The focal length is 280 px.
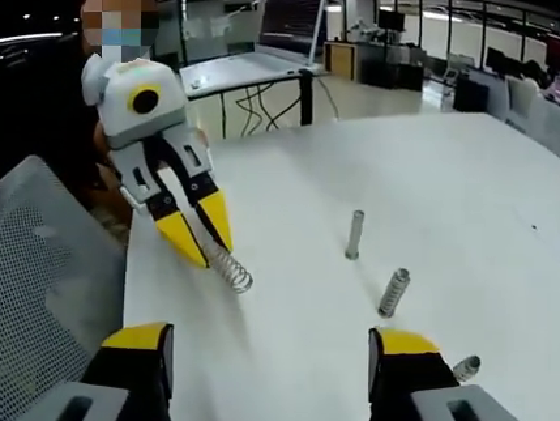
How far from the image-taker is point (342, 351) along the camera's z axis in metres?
0.212

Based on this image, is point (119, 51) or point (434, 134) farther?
point (434, 134)

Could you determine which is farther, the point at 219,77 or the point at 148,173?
the point at 219,77

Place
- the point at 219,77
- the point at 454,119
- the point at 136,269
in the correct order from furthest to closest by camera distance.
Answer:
the point at 454,119 > the point at 219,77 > the point at 136,269

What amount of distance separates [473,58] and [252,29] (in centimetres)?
467.8

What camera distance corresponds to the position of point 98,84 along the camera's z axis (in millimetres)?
170

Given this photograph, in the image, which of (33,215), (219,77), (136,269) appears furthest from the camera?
(219,77)

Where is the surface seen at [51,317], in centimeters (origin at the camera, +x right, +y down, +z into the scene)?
(-20.1, 9.5, 16.9)

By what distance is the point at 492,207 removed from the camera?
362mm

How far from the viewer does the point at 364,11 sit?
4809 mm

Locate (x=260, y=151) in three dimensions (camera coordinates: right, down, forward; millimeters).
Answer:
(-37, -114, 523)

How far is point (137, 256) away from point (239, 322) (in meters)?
0.159

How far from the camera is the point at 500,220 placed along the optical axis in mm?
335

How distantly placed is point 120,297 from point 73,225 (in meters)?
0.099

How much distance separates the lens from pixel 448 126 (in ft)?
2.162

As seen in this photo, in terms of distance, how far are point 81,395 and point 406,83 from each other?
532.7 cm

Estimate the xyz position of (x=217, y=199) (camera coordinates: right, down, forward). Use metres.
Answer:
(-0.049, -0.009, 0.213)

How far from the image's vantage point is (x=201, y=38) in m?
5.057

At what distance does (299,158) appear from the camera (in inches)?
19.44

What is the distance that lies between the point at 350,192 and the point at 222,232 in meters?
0.251

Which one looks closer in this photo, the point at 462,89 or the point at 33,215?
the point at 33,215

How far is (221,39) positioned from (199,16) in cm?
79.9

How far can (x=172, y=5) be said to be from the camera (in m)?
4.577
